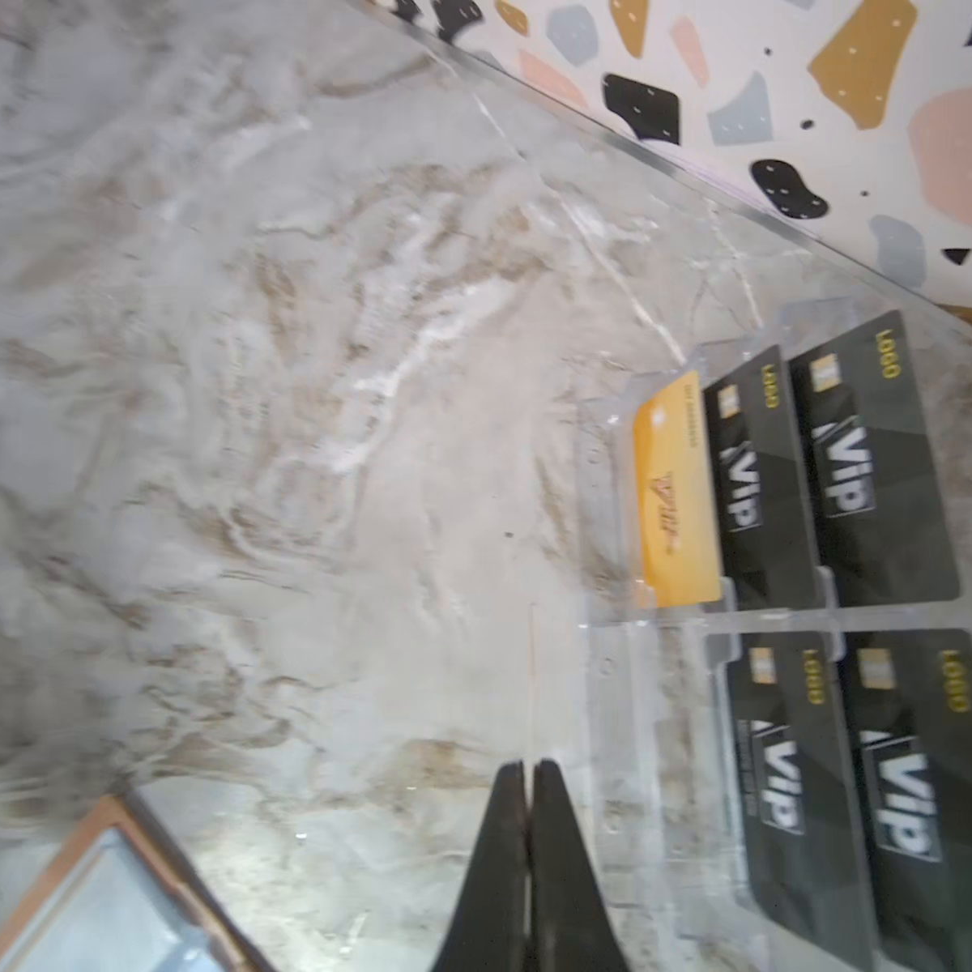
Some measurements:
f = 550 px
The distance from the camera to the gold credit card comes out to 220 mm.
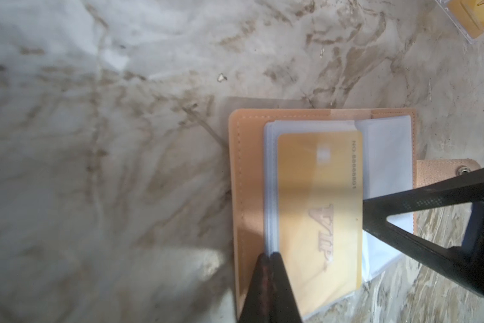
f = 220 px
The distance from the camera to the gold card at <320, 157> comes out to 105 mm.
